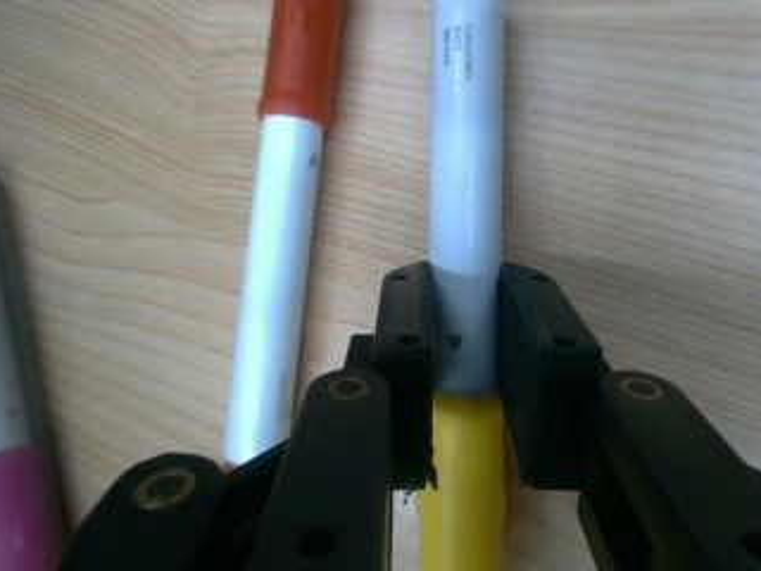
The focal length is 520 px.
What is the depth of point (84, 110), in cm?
15.6
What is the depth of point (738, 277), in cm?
10.4
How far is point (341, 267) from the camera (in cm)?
12.9
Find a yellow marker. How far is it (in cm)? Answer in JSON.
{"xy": [460, 510], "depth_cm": 8.8}
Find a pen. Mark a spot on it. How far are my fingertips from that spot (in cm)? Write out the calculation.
Where the fingertips would meet: pixel (453, 314), depth ≈ 11.2 cm
Pen: pixel (293, 27), depth ≈ 12.1 cm
Forward = object depth − fingertip depth = 12.1 − 11.2 = 0.9 cm
Right of the fingertips ≈ -3.7 cm
Down from the fingertips ≈ -6.7 cm
Distance = √(forward² + right² + down²) = √(0.9² + (-3.7)² + (-6.7)²) = 7.7 cm
